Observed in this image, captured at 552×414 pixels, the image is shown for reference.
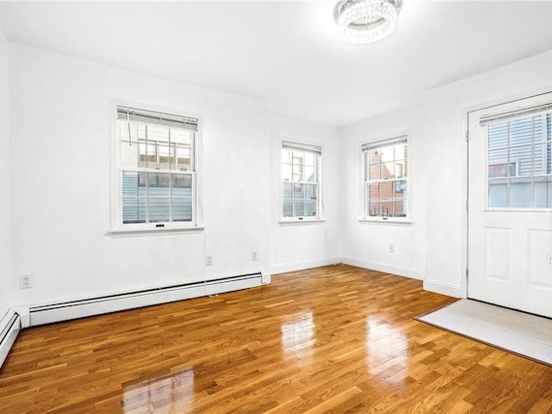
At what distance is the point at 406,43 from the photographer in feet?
8.76

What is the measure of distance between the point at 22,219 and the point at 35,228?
0.40 ft

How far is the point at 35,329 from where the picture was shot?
8.98 ft

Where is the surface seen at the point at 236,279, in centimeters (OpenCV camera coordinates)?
(-52, 96, 397)

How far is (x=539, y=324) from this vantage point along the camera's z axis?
270 centimetres

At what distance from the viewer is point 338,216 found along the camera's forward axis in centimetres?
564

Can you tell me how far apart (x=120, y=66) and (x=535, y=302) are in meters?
4.85

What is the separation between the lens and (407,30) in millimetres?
2479

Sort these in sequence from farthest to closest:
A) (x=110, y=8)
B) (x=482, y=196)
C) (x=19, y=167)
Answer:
1. (x=482, y=196)
2. (x=19, y=167)
3. (x=110, y=8)

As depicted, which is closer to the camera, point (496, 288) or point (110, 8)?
point (110, 8)

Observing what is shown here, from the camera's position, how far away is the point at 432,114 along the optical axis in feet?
12.4

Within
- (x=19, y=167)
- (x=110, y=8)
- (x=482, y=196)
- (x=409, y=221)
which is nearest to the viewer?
(x=110, y=8)

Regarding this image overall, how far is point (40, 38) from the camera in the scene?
266 cm

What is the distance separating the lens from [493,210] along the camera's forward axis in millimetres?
3239

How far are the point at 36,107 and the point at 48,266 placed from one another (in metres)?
1.50

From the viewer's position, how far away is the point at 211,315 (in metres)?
3.06

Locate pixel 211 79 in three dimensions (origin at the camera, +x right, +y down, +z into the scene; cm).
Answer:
(-75, -149, 350)

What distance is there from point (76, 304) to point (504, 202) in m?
4.51

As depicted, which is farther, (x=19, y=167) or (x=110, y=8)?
(x=19, y=167)

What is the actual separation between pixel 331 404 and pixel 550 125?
322 cm

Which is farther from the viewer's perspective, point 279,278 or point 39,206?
point 279,278

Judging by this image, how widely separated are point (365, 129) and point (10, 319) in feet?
16.9

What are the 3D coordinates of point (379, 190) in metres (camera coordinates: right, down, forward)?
(1.77, -0.28, 5.09)
